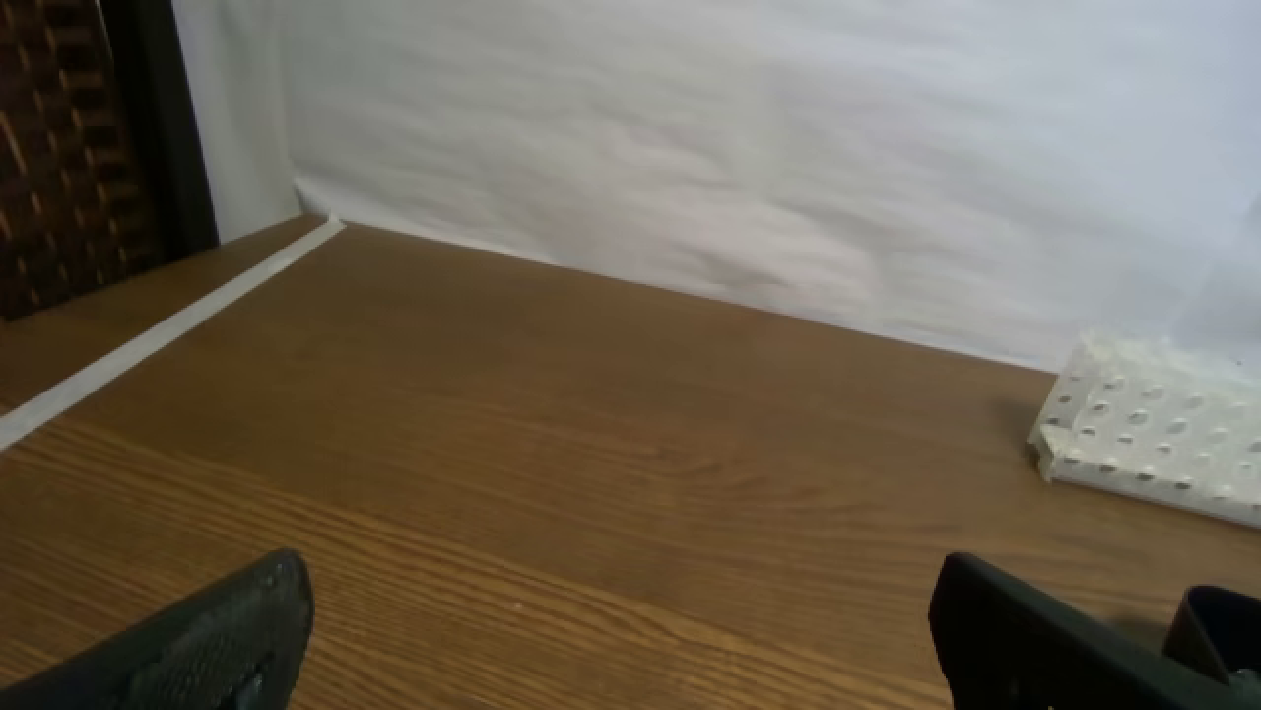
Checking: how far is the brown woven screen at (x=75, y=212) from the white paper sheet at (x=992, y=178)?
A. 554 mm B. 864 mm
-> B.
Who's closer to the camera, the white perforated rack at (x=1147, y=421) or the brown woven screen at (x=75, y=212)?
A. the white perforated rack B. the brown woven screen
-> A.
